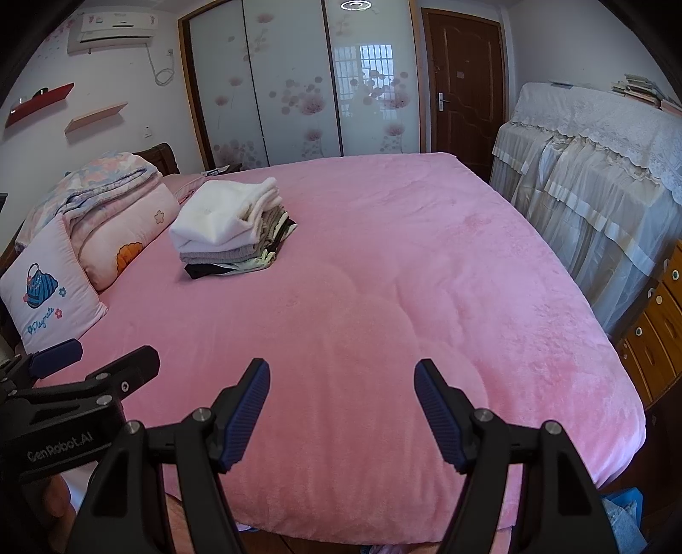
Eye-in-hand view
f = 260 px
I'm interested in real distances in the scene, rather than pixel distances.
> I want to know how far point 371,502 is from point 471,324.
I get 13.1 in.
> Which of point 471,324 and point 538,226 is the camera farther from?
Point 538,226, by depth.
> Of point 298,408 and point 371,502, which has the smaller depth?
Closer: point 371,502
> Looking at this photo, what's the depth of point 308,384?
It's roughly 14.7 in from the lens.
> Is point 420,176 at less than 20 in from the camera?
No.
